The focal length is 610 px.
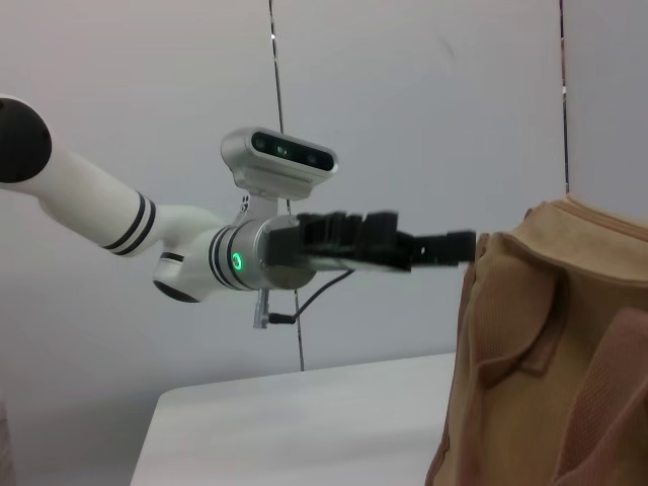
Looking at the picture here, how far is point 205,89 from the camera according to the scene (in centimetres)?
79.1

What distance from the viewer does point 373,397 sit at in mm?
704

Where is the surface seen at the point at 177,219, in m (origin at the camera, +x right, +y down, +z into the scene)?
(-0.137, -0.023, 0.548)

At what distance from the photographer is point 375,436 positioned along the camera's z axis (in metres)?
0.605

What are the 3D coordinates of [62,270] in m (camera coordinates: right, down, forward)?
(-0.341, 0.034, 0.786)

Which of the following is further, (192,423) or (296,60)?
(296,60)

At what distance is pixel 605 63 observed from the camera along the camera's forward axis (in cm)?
77.8

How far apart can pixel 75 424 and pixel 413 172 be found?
56.1cm

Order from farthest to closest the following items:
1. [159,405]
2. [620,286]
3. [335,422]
[159,405] > [335,422] > [620,286]

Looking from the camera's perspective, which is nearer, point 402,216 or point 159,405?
point 159,405

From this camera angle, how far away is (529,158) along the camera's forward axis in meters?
0.868

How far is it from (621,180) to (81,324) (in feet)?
2.319

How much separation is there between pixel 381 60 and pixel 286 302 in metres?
0.350

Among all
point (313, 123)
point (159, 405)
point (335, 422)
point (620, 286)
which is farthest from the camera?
point (313, 123)

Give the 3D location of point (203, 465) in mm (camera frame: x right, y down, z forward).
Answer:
(-120, 207, 578)

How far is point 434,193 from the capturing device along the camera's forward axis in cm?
85.2

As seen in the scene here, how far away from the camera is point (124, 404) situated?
818 millimetres

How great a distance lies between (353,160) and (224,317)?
275 mm

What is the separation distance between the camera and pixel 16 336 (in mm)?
787

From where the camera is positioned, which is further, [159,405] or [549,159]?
[549,159]

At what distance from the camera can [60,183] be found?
18.67 inches

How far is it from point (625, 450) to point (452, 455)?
0.093m

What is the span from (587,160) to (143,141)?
0.585 meters
